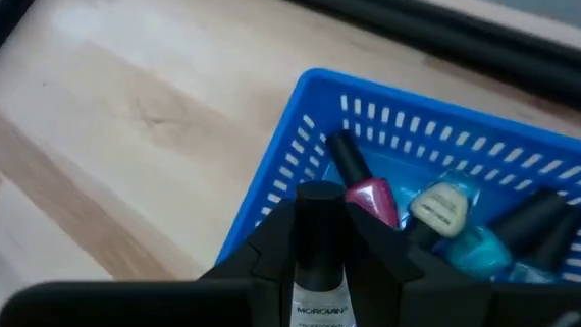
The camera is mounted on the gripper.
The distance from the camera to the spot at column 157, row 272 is 21.7 centimetres.
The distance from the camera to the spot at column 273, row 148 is 15.1 centimetres.
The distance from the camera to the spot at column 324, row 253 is 9.5 centimetres.
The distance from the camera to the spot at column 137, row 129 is 25.0 centimetres.
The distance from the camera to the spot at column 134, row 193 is 23.7 centimetres.
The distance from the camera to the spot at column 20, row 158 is 27.6 centimetres.
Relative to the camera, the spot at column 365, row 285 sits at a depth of 7.8 centimetres.
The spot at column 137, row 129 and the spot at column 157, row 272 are 10.7 centimetres apart.
